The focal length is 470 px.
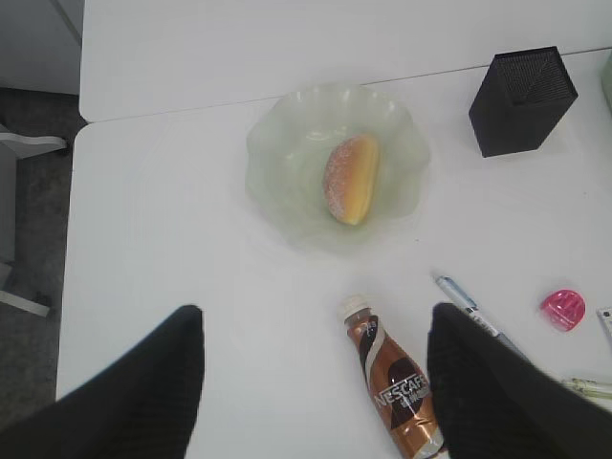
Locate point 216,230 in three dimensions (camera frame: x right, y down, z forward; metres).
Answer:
(-0.113, 0.021, 0.587)

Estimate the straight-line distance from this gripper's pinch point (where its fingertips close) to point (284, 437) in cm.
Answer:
41.5

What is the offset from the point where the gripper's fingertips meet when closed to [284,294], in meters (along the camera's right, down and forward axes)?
(-0.029, 0.062, 0.428)

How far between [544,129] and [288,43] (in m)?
0.37

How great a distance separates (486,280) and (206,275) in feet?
1.07

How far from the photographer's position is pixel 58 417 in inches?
2.82

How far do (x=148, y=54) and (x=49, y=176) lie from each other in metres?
0.99

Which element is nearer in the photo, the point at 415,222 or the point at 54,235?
the point at 415,222

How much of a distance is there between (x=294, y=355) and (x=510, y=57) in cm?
41.3

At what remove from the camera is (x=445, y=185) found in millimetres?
595

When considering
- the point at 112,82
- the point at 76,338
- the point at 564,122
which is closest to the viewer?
the point at 76,338

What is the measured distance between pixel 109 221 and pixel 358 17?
46.2cm

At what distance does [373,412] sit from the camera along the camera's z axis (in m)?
0.49

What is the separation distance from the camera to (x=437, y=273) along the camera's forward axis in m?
0.55

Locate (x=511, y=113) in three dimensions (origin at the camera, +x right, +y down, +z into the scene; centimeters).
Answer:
(22.2, -11.0, 51.7)

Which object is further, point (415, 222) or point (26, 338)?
point (26, 338)

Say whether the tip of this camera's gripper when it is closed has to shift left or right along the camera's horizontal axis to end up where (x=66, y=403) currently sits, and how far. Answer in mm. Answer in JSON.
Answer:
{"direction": "left", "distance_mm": 41}

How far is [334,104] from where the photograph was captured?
0.61m

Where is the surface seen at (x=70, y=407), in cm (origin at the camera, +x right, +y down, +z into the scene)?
(-3.7, 3.0, 7.5)

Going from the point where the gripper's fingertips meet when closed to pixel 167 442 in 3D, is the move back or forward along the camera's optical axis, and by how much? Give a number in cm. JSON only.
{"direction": "back", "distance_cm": 2.5}

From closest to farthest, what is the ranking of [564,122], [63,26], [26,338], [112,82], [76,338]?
[76,338]
[564,122]
[112,82]
[63,26]
[26,338]

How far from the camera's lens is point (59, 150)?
1.53m

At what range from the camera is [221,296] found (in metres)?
0.55

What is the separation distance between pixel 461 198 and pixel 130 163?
43.4 centimetres

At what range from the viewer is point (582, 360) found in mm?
503

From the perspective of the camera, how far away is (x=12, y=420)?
122.9 centimetres

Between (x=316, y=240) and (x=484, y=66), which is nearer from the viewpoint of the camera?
(x=316, y=240)
